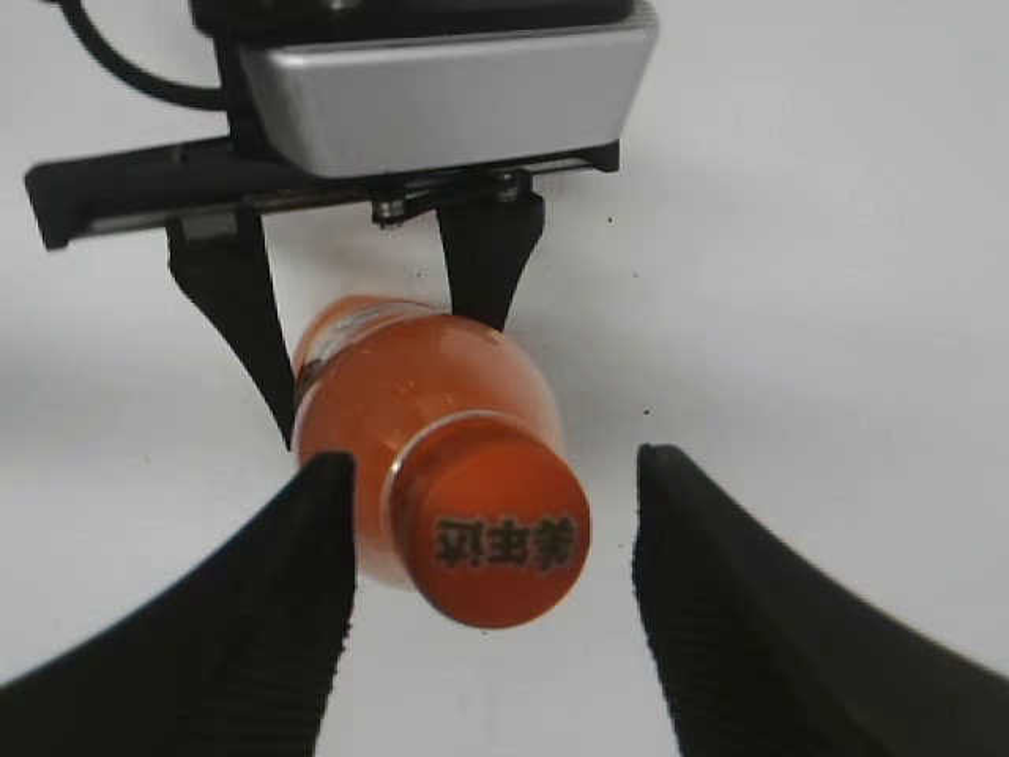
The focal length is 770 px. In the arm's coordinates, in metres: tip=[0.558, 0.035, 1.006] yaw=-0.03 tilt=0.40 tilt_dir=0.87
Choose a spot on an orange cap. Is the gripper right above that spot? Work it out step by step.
Orange cap: pixel (489, 511)
Going straight down, the gripper lands at: (500, 512)
Gap right in the image: about -0.003 m
Gap up in the image: about 0.002 m
Image right, in the arm's axes = (cos(yaw), sin(yaw)) = (cos(-0.03), sin(-0.03)) = (1.000, -0.030)
Image up, in the arm's axes = (-sin(yaw), cos(yaw)) = (0.030, 1.000)
Move = gap right * image right + gap up * image up = -0.003 * (1.000, -0.030) + 0.002 * (0.030, 1.000) = (-0.003, 0.002) m
Target = tip + move = (0.558, 0.035) + (-0.003, 0.002) = (0.555, 0.037) m
Length of the move = sqrt((-0.003)^2 + 0.002^2) = 0.004 m
Lined up (within 0.02 m)? 0.004 < 0.02, so yes
